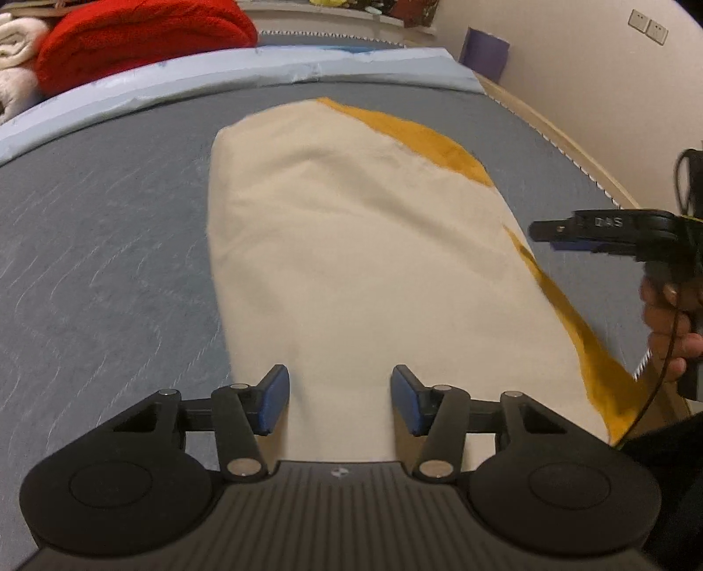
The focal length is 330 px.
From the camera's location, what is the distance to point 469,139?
22.51 inches

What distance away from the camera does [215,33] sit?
54.0cm

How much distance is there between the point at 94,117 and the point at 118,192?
31.5 cm

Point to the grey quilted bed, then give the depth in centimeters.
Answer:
(101, 263), 24.6 centimeters

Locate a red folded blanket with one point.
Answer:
(140, 39)

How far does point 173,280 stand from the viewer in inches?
9.92

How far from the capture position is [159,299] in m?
0.239

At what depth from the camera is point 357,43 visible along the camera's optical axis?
0.976 m

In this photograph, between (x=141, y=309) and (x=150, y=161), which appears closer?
(x=141, y=309)

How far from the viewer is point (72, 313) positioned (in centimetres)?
21.2

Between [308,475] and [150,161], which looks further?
[150,161]

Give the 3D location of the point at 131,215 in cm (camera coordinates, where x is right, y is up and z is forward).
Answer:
(-23.1, 8.2, 28.8)

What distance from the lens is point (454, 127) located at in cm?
60.0

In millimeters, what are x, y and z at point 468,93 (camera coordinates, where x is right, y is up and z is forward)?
(399, 646, 859)

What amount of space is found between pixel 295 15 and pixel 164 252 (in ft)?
4.104

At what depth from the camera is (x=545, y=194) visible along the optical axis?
505mm

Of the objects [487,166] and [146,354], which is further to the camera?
[487,166]

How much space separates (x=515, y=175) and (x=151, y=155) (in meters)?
0.605

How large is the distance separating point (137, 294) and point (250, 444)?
23.2 cm
